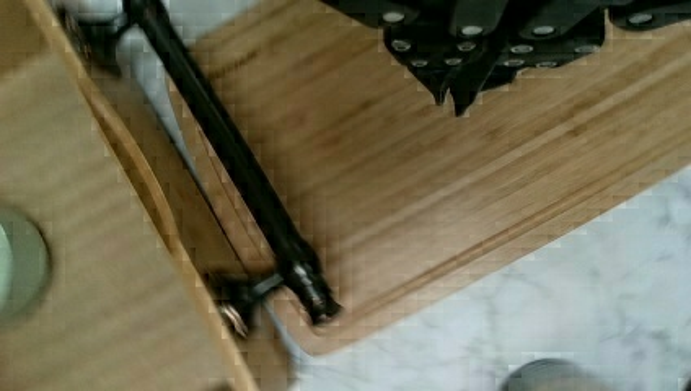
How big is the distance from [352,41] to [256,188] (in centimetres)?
16.3

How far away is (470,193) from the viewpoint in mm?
402

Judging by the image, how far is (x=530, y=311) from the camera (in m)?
0.39

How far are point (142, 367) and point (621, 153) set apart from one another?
1.357 feet

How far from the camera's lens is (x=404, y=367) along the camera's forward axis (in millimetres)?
397

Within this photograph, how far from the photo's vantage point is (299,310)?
0.40 metres

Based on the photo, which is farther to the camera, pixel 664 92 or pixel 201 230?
pixel 664 92

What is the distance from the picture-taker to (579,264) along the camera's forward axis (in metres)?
0.39

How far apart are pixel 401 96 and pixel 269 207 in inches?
5.98

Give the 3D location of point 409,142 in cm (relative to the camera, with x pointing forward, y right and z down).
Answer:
(41.1, 4.6, -3.9)

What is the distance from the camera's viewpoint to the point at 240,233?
0.41 metres

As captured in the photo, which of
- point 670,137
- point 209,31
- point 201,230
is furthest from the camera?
point 209,31

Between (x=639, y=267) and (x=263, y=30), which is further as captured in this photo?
(x=263, y=30)

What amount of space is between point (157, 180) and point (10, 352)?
21.7 centimetres

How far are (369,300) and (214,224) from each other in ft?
0.45

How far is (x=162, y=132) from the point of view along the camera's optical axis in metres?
0.41

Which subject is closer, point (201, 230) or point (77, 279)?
point (201, 230)

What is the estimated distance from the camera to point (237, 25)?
0.43m

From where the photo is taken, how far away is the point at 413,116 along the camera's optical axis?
41.3cm

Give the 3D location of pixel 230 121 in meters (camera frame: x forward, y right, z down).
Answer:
(0.354, -0.086, -0.049)

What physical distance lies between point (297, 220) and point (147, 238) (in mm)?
123

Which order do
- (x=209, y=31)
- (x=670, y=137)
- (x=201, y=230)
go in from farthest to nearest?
(x=209, y=31), (x=670, y=137), (x=201, y=230)

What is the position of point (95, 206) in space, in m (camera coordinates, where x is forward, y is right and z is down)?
(0.416, -0.213, 0.013)
